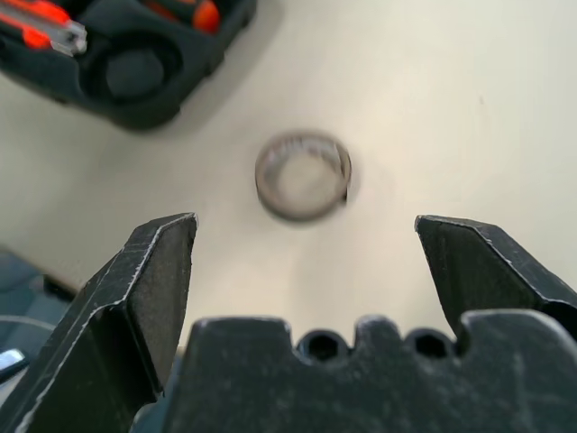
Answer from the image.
[INFO] the tape roll located at x=303, y=176 camera distance: 20.4 cm
[INFO] range the point at x=245, y=179 to the tape roll located at x=303, y=176: 3.3 cm
[INFO] the point at x=259, y=295 observed depth: 18.4 cm
[INFO] estimated depth of the point at x=261, y=185: 20.2 cm
[INFO] shallower of the point at x=144, y=287 and the point at x=252, y=261: The point at x=144, y=287
